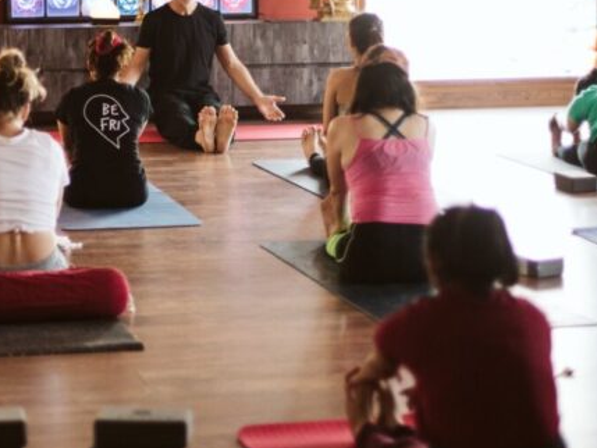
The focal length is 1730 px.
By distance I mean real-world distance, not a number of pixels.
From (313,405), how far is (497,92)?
783 centimetres

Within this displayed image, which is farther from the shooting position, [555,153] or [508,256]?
[555,153]

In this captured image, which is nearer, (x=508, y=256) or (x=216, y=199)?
(x=508, y=256)

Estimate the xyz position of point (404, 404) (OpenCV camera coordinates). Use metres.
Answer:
(0.28, 0.48, 4.61)

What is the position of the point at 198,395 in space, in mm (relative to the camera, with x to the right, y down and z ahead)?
(-272, 468, 4699)

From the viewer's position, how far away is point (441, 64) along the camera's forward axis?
12.2 meters

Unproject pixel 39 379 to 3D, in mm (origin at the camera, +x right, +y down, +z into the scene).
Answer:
(-726, 437, 4819)

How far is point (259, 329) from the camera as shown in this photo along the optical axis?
5.48m

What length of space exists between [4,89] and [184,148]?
427cm

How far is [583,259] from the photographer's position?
6663 mm

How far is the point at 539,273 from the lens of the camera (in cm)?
630

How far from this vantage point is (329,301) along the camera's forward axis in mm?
5886

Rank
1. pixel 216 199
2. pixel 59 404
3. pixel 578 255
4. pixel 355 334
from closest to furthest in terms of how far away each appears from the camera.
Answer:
pixel 59 404 < pixel 355 334 < pixel 578 255 < pixel 216 199

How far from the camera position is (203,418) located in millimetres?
4478

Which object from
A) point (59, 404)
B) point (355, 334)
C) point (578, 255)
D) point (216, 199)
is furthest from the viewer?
point (216, 199)

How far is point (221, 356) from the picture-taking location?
5.12m

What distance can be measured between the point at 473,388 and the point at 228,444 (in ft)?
3.52

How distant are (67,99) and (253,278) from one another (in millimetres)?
1619

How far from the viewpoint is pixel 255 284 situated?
6143 millimetres

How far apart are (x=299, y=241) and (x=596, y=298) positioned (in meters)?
1.39

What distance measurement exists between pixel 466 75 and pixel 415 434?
8.58m

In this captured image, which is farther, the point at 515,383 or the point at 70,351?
the point at 70,351

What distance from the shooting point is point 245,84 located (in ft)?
31.2
